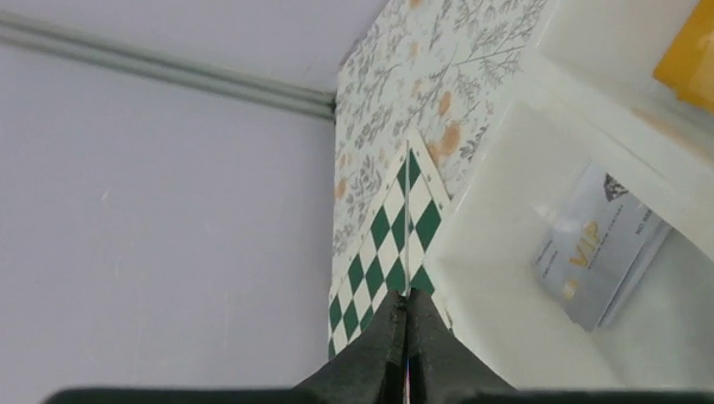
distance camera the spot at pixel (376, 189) 575 millimetres
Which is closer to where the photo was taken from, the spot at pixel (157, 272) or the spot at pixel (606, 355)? the spot at pixel (606, 355)
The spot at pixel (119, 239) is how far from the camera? 669 millimetres
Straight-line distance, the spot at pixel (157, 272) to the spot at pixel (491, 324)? 527 millimetres
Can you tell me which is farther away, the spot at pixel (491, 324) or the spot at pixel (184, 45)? the spot at pixel (184, 45)
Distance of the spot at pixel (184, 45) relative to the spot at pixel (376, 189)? 351 millimetres
